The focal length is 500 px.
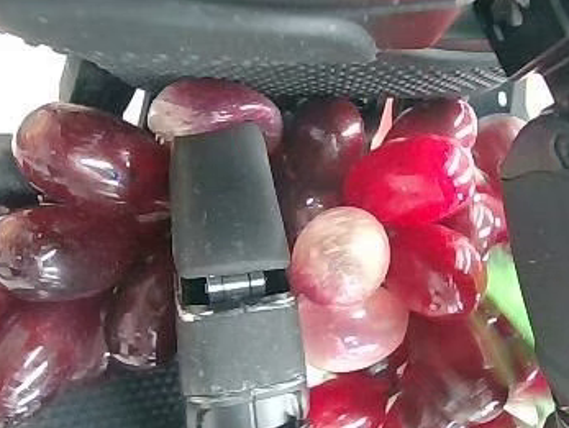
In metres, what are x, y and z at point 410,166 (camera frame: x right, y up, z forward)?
(0.023, 0.008, 0.089)

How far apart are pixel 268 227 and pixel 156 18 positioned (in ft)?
0.143

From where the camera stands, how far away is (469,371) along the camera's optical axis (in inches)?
4.07

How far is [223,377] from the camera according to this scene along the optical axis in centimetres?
8.2

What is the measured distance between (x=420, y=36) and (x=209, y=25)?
22 mm

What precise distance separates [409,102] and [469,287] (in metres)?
0.037

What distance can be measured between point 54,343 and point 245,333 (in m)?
0.039

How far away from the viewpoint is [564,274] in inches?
2.48

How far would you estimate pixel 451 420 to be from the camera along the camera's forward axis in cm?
10.5

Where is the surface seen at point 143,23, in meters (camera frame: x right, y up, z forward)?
(-0.014, 0.019, 0.052)

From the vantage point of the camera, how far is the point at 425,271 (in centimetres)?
8.8

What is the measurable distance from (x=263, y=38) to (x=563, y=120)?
0.034 m

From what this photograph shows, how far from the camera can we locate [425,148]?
9.0 cm

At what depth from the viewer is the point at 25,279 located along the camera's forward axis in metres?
0.089

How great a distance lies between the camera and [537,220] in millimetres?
65

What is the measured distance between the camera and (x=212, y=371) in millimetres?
82

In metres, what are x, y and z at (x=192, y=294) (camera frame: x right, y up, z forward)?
(-0.015, -0.014, 0.085)
